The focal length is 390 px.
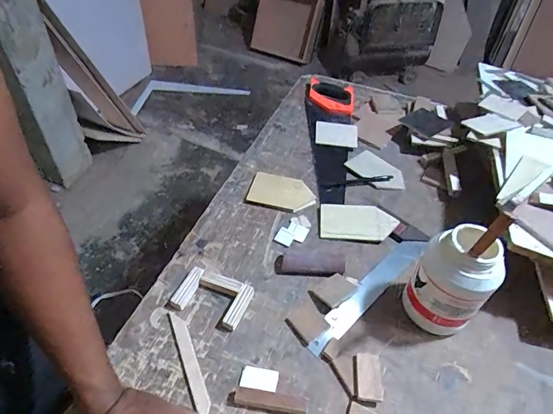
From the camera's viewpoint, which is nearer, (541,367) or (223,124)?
(541,367)

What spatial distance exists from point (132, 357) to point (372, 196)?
1.661 feet

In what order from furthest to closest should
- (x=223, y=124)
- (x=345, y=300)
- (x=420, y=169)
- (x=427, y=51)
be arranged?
(x=427, y=51), (x=223, y=124), (x=420, y=169), (x=345, y=300)

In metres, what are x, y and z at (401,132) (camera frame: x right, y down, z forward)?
(0.286, -0.171, 0.892)

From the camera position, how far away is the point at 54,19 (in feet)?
4.637

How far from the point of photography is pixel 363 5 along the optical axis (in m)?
2.229

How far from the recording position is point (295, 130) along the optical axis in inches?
35.29

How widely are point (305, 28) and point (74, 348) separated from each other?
106.28 inches

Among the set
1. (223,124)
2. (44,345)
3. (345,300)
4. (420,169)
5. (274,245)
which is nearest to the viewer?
(44,345)

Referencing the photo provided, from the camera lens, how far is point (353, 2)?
7.302ft

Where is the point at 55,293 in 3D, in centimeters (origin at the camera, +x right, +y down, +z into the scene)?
(-22.8, 8.9, 40.0)

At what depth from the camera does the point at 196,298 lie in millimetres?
582

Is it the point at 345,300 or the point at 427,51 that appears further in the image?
the point at 427,51

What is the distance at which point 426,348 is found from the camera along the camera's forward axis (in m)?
0.546

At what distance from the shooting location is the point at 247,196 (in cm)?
73.7

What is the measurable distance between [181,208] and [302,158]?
1.104 metres

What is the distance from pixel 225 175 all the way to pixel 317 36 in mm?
1351

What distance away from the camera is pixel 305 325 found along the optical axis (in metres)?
0.560

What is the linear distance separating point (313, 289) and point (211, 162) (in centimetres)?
150.4

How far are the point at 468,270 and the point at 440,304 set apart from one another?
0.229 feet

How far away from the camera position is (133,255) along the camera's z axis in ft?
5.307

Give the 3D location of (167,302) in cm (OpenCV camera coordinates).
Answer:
(-16.0, 14.1, 57.4)

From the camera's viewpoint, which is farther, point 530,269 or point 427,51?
point 427,51
